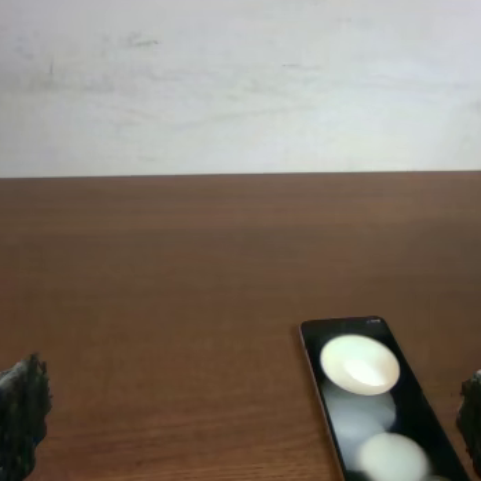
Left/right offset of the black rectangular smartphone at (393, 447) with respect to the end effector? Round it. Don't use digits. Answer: Right by three inches.
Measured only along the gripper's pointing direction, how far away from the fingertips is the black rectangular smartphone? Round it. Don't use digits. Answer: Four inches.
